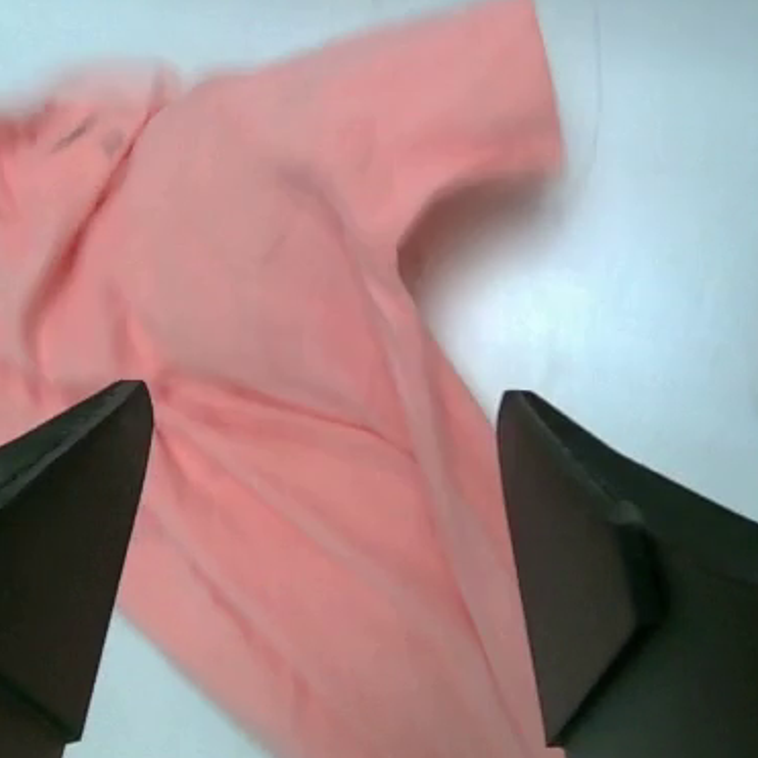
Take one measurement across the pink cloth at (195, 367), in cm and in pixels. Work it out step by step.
Real size ~ 37.4 cm
Endpoints: (136, 74), (272, 749)
Size in the image = sqrt((272 - 136)**2 + (749 - 74)**2) = 689 px
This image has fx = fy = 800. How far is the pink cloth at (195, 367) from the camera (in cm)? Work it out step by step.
Depth = focal length * real size / size in the image = 800 * 37.4 / 689 = 43.4 cm
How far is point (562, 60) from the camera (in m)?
0.43
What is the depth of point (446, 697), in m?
0.37
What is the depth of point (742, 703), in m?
0.06
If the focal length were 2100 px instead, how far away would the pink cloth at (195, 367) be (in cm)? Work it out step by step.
Depth = focal length * real size / size in the image = 2100 * 37.4 / 689 = 114.0 cm
